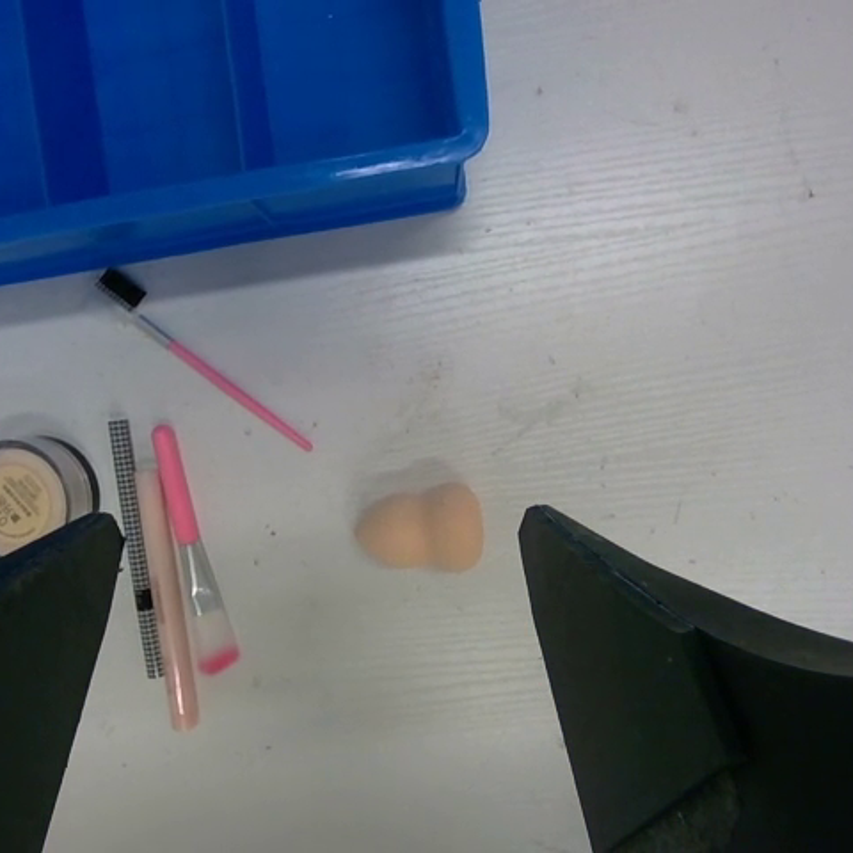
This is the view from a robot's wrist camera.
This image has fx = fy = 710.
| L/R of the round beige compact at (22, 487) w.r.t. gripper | left |
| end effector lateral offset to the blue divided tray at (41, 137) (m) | left: 0.11 |
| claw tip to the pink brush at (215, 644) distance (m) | 0.22 |
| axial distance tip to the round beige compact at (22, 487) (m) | 0.11 |
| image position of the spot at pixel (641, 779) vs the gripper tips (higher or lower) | lower |
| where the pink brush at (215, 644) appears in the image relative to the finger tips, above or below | below |
